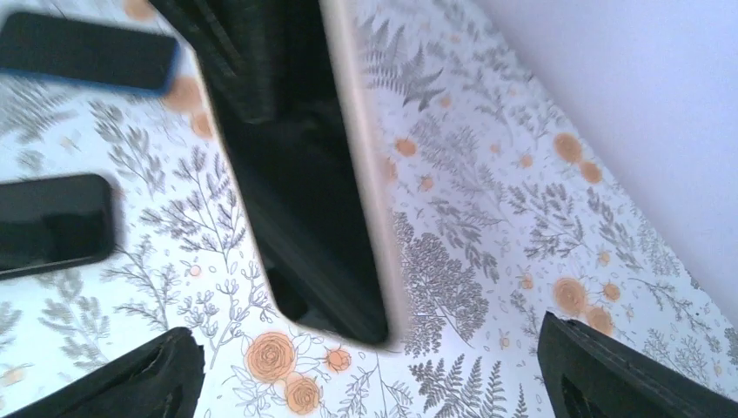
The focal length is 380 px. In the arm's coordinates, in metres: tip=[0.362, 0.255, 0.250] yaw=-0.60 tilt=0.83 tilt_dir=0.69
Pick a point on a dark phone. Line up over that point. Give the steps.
Dark phone: pixel (57, 235)
Where the gripper would land: (299, 346)
Gap right in the picture ~ -0.194 m
Gap up in the picture ~ 0.080 m
Picture right, in the arm's axes = (cos(yaw), sin(yaw)) = (cos(-0.60), sin(-0.60)) = (0.825, -0.565)
Picture up, in the arm's axes = (-sin(yaw), cos(yaw)) = (0.565, 0.825)
Move = gap right * picture right + gap up * picture up = -0.194 * (0.825, -0.565) + 0.080 * (0.565, 0.825) = (-0.115, 0.176) m
Target = tip + move = (0.362, 0.255) + (-0.115, 0.176) = (0.247, 0.431) m
Distance to move = sqrt((-0.115)**2 + 0.176**2) = 0.210 m
Already lined up (within 0.02 m)? 0.210 >= 0.02, so no
